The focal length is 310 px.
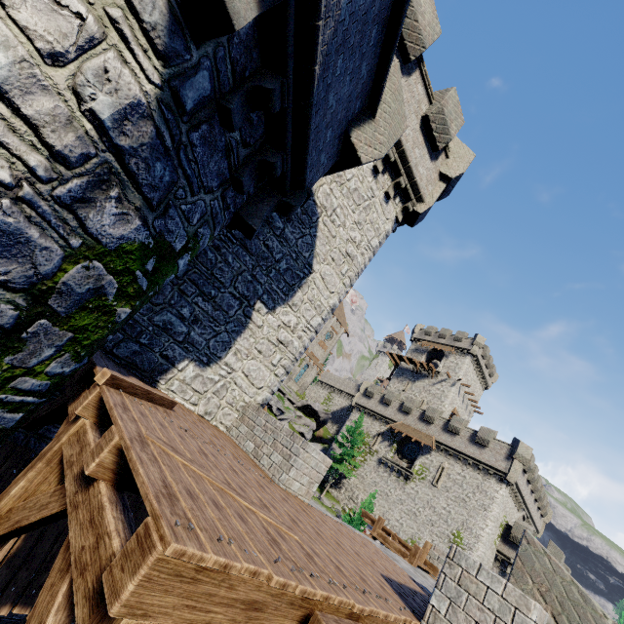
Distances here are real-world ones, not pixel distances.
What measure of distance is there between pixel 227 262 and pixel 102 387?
4.37 meters

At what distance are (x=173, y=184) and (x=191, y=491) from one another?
3269mm

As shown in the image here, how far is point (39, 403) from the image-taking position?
403cm

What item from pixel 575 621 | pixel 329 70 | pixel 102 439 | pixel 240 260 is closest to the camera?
pixel 102 439

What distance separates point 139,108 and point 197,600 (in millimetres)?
3807

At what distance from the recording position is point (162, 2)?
2664 mm

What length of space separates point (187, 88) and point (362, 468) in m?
41.6

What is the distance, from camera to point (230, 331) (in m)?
7.79

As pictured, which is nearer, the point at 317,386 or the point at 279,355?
the point at 279,355

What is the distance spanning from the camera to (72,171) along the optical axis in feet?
8.76

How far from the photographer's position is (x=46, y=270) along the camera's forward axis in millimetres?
2980

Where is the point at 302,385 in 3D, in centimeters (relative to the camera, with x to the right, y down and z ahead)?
(-163, 1298, 5500)

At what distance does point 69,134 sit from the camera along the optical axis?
250cm

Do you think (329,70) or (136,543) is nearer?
(136,543)

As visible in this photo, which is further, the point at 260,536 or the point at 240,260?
the point at 240,260

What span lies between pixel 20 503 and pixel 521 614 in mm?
5525

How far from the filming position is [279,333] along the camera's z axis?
28.7 feet

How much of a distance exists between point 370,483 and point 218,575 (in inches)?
1564

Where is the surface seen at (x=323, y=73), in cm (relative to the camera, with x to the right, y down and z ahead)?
(15, -318, 416)

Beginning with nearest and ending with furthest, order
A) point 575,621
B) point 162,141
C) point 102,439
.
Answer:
1. point 102,439
2. point 162,141
3. point 575,621

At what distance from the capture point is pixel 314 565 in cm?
303

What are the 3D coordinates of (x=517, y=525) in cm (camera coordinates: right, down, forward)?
(1978, 2053, 3006)

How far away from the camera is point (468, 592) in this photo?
12.4 feet
